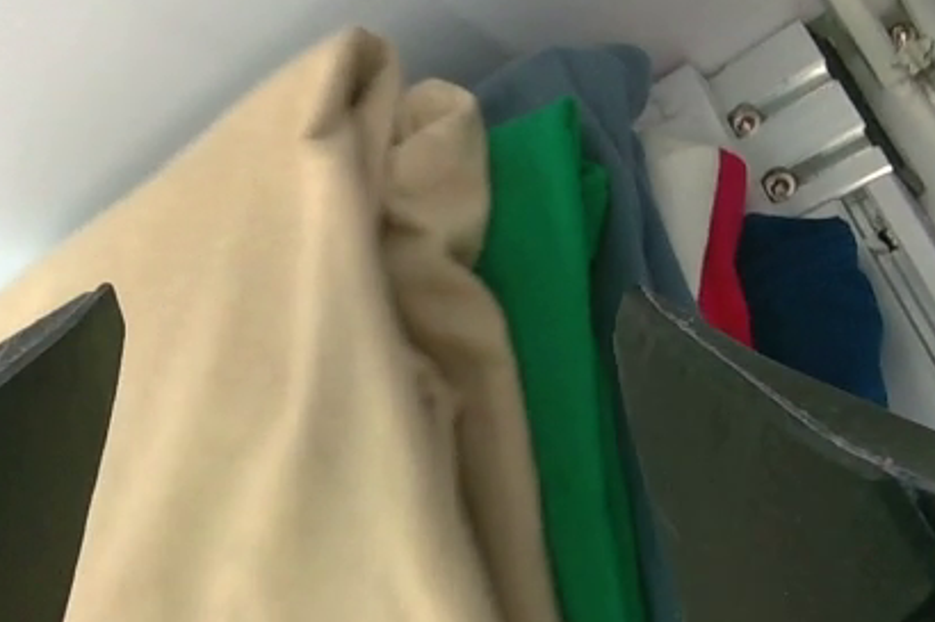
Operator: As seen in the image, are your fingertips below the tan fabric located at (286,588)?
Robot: no
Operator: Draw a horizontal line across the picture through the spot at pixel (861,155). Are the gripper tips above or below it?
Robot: below
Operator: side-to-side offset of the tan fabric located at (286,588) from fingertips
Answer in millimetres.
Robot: 18 mm left
